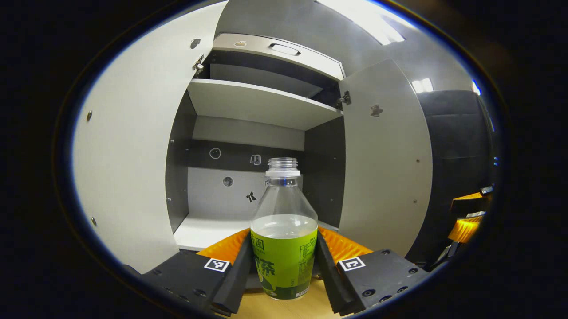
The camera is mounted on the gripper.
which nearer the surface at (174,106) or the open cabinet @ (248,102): the surface at (174,106)
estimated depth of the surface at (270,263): 9.0 cm
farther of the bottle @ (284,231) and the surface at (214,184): the surface at (214,184)
